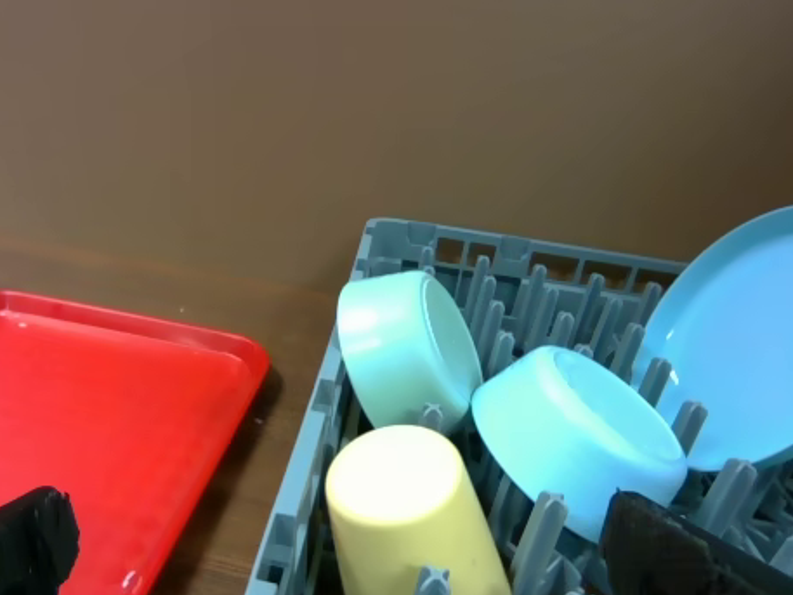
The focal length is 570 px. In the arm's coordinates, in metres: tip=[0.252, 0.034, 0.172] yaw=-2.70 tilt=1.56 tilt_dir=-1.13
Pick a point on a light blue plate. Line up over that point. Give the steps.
Light blue plate: at (771, 335)
Going straight down, the gripper lands: below the picture
Offset right in the picture: about 0.287 m
Offset up in the picture: about 0.250 m
Picture right, in the arm's axes = (cos(yaw), sin(yaw)) = (cos(-2.70), sin(-2.70)) = (-0.904, -0.427)
Picture up, in the arm's axes = (-sin(yaw), cos(yaw)) = (0.427, -0.904)
Move = offset right * picture right + offset up * picture up = 0.287 * (-0.904, -0.427) + 0.250 * (0.427, -0.904) = (-0.153, -0.349) m
Target = tip + move = (0.252, 0.034) + (-0.153, -0.349) = (0.099, -0.315) m
Length of the move = sqrt((-0.153)^2 + (-0.349)^2) = 0.381 m
Lined up already (within 0.02 m)? 0.381 >= 0.02, so no
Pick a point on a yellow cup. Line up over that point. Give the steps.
Yellow cup: at (408, 526)
Going straight down, the gripper lands: below the picture
Offset right in the picture: about 0.037 m
Offset up in the picture: about 0.084 m
Picture right, in the arm's axes = (cos(yaw), sin(yaw)) = (cos(-2.70), sin(-2.70)) = (-0.904, -0.427)
Picture up, in the arm's axes = (-sin(yaw), cos(yaw)) = (0.427, -0.904)
Move = offset right * picture right + offset up * picture up = 0.037 * (-0.904, -0.427) + 0.084 * (0.427, -0.904) = (0.002, -0.092) m
Target = tip + move = (0.252, 0.034) + (0.002, -0.092) = (0.254, -0.058) m
Length of the move = sqrt(0.002^2 + (-0.092)^2) = 0.092 m
Lined up already (within 0.02 m)? 0.092 >= 0.02, so no
